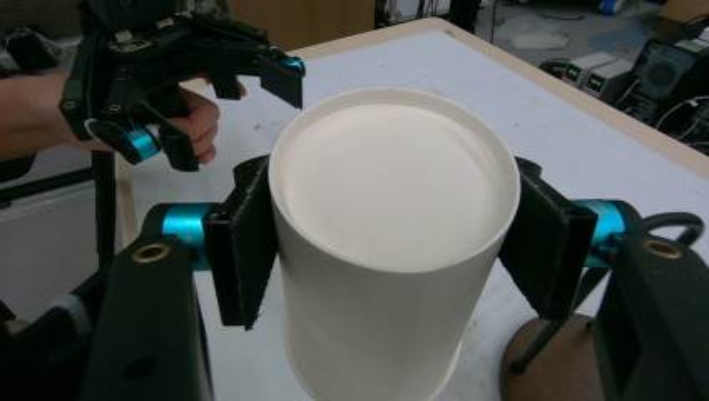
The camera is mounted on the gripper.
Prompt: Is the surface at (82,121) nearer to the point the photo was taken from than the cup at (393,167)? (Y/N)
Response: N

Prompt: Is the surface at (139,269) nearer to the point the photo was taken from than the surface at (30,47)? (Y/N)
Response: Y

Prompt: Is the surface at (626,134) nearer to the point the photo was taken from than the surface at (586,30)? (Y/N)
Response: Y

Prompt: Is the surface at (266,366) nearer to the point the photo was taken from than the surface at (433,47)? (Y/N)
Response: Y

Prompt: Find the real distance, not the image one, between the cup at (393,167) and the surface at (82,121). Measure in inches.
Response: 6.9 inches

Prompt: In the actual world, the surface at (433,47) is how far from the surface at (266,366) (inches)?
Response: 20.3 inches

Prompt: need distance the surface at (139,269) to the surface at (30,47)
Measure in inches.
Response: 98.1 inches

